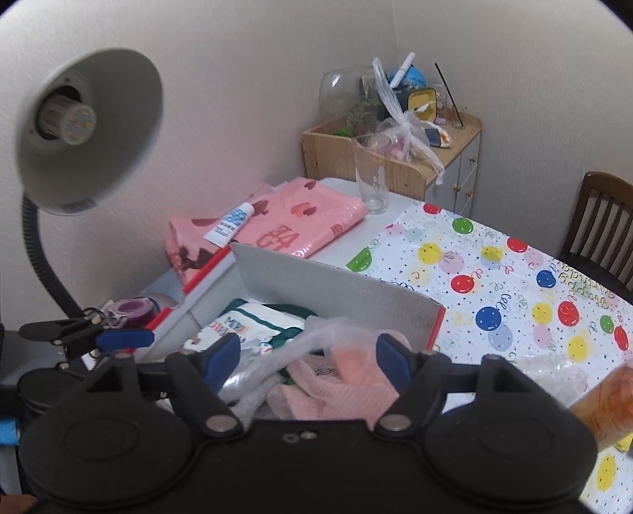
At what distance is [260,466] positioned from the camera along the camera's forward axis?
0.045m

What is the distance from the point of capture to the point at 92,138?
19.0cm

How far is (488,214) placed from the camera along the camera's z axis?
108.8 centimetres

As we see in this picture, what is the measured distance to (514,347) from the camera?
1.050ft

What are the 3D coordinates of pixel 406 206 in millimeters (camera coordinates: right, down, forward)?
(201, -132, 582)

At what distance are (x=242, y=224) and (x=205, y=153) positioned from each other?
0.584ft

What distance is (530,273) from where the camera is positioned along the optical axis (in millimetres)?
401

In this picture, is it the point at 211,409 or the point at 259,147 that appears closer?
the point at 211,409

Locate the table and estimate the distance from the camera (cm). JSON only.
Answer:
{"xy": [495, 277], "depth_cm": 40.9}

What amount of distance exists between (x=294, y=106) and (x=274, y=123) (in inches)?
3.16

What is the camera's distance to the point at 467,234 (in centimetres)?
49.4

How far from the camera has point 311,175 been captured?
2.583 ft

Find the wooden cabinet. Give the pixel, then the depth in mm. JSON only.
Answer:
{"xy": [396, 158], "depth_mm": 625}

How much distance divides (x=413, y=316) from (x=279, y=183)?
22.46 inches

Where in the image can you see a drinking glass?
(372, 173)

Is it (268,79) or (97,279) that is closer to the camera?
(97,279)

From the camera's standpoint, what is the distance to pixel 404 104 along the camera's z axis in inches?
28.22

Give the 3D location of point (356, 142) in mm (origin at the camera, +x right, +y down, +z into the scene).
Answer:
(94, -257, 552)

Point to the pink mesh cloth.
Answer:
[347, 379]

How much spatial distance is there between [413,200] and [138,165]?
0.529 metres

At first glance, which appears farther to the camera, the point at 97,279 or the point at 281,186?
the point at 281,186
